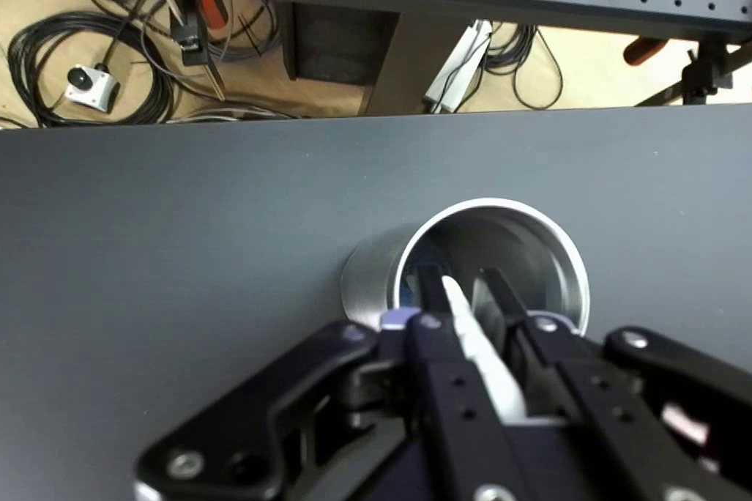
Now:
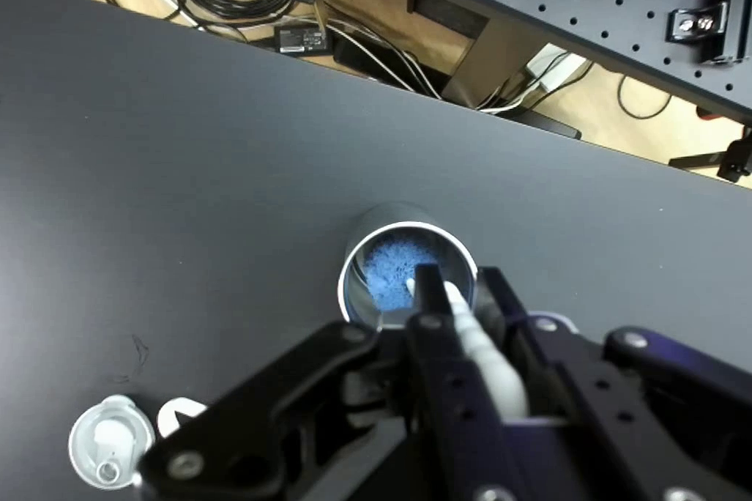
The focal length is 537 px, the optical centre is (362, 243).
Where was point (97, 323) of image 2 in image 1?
out of view
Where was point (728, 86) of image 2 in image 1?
[676, 2]
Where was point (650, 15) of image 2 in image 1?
out of view
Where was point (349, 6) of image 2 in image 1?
[231, 93]
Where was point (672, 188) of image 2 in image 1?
[655, 125]
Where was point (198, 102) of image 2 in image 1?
[107, 208]
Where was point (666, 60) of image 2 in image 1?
out of view
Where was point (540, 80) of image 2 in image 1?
[441, 103]
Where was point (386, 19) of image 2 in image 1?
[272, 93]
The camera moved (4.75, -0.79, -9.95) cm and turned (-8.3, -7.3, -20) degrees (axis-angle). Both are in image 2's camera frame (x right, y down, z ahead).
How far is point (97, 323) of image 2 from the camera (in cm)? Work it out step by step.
Match in image 1: out of view, so can't triangulate
Depth ≈ 56.4 cm
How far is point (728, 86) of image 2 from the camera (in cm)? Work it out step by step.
Match in image 1: (676, 2)
Lens distortion: small
With the camera's turn undone = (676, 2) rotated by (8.3, 7.3, 20) degrees = (894, 33)
Disparity in x = 894 − 728 = 166 px
Pixels from centre = 894 − 362 = 532 px
Depth = (focal length × move right − pixels from centre × move ahead) ÷ disparity = (537 × 4.75 − 532 × (-9.95)) ÷ 166 = (2550.75 − (-5293.4)) ÷ 166 = 7844.15 ÷ 166 = 47.3 cm
